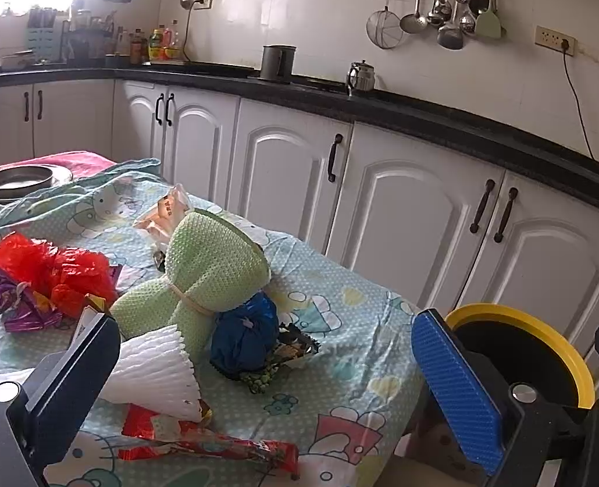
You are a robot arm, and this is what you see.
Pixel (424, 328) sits 0.109 m from the camera.
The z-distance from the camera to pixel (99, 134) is 1.448 m.
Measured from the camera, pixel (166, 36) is 1.644 m away.
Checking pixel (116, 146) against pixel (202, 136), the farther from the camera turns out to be pixel (116, 146).
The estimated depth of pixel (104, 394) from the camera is 0.178 m.
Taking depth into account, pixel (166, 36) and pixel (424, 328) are 2.076 m apart.
